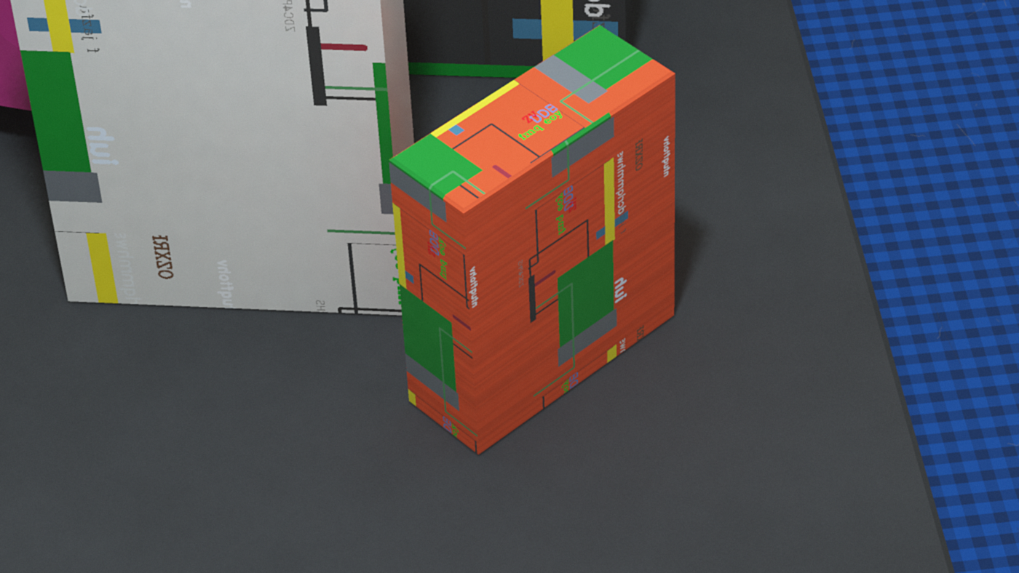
1. So how far is the spot at pixel (779, 358) from the box at (536, 235) (millimeters)? Answer in JSON.
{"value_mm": 94}
2. Estimate how far from the lens the box at (536, 235) is. [millimeters] Answer in JSON.
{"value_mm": 785}
3. Estimate depth: the spot at pixel (931, 561). [millimeters] Answer in JSON.
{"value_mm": 789}
